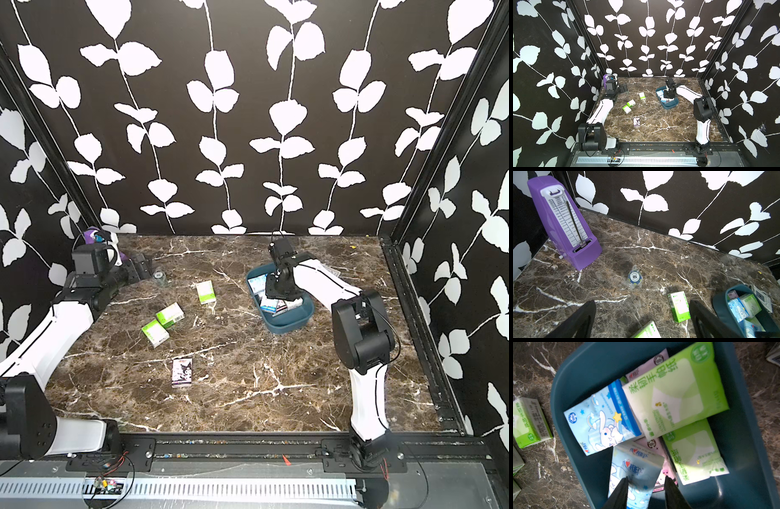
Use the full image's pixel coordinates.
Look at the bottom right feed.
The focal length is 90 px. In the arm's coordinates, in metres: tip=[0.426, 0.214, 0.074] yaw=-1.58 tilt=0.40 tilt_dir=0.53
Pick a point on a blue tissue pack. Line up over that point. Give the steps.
Blue tissue pack: pixel (636, 469)
Going straight down, the gripper lands at: (645, 480)
Gap right in the image ≈ -0.008 m
Gap up in the image ≈ 0.014 m
Image right, in the arm's axes = (cos(yaw), sin(yaw)) = (cos(-1.58), sin(-1.58)) = (-0.009, -1.000)
Image up, in the arm's axes = (-sin(yaw), cos(yaw)) = (1.000, -0.009)
Move = gap right · image right + gap up · image up = -0.008 · (-0.009, -1.000) + 0.014 · (1.000, -0.009) = (0.014, 0.008) m
Target = tip + move = (0.426, 0.214) + (0.014, 0.008) = (0.440, 0.222) m
Length of the move = √(0.014² + 0.008²) = 0.016 m
Lined up before the move (within 0.02 m)? 0.016 < 0.02, so yes
